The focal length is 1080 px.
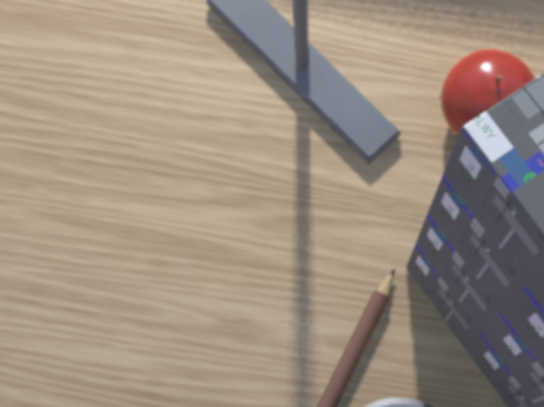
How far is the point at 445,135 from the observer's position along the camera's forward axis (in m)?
0.728

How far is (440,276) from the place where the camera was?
629 millimetres

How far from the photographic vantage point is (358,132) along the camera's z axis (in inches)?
28.27

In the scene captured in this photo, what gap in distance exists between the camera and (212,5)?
0.748 meters

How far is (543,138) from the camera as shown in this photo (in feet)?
1.410

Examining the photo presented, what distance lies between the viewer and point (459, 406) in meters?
0.680
